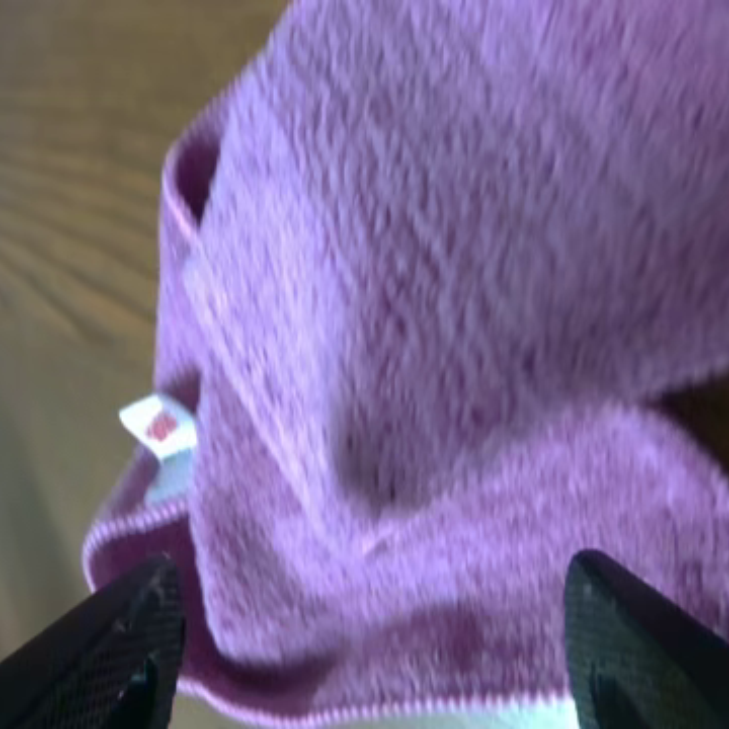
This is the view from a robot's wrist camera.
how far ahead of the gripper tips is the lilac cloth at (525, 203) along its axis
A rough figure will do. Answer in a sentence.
The forward offset of the lilac cloth at (525, 203) from the gripper's fingertips along the gripper's pointing direction is 0.04 meters.
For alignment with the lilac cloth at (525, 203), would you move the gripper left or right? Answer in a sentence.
In this image, the lilac cloth at (525, 203) sits on the gripper's right.
